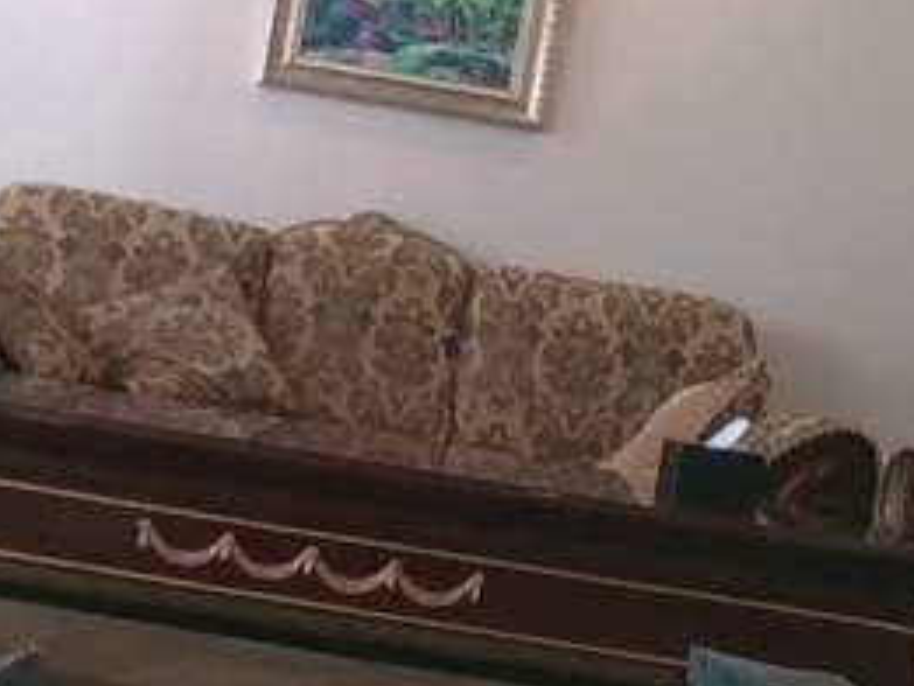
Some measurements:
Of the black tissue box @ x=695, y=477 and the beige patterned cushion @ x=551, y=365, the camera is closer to the black tissue box.
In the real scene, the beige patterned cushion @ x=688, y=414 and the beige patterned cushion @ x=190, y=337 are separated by 118.4 centimeters, point to point.
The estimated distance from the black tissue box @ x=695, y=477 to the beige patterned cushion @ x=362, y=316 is 166.6 centimeters.
